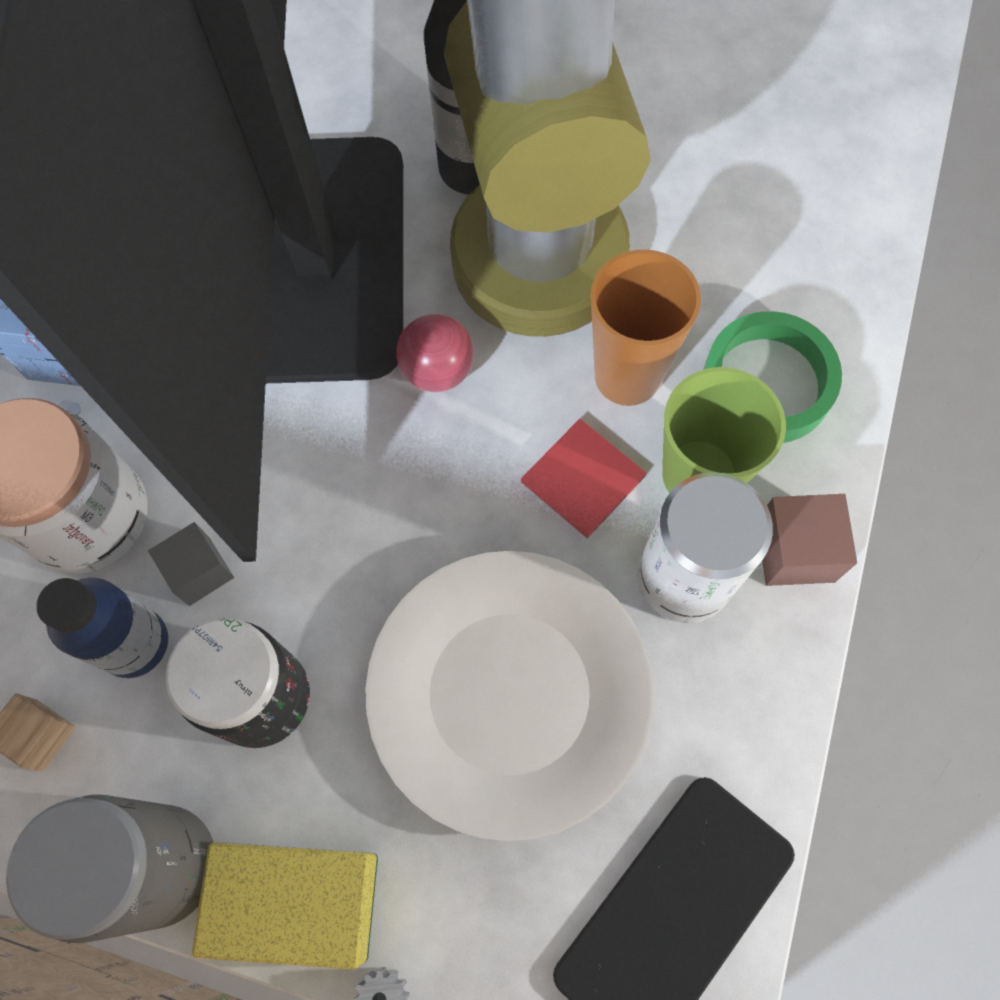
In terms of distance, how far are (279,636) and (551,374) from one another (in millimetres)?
276

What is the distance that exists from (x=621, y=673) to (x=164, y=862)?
0.984 feet

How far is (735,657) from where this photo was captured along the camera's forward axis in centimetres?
67.4

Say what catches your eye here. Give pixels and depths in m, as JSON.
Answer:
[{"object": "plate", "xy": [509, 695], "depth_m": 0.664}, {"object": "phone", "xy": [678, 903], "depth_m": 0.615}]

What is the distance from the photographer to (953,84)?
83.6 cm

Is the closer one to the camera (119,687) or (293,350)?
(119,687)

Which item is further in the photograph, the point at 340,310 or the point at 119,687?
the point at 340,310

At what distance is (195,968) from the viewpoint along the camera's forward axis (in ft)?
4.716

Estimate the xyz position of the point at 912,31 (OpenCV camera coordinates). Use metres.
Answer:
(0.355, -0.404, 0.856)

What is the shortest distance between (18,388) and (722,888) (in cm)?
61.5

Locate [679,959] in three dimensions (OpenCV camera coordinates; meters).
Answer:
(0.109, 0.280, 0.604)

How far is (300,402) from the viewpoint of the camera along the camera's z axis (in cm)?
74.5

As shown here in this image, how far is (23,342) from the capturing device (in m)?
0.692

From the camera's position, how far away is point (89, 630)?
0.592 m

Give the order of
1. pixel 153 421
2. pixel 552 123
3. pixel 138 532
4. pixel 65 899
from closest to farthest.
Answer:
pixel 153 421 → pixel 65 899 → pixel 552 123 → pixel 138 532

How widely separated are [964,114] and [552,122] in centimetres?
171.7

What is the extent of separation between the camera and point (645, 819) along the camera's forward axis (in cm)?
64.0

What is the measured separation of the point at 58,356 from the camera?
14.23 inches
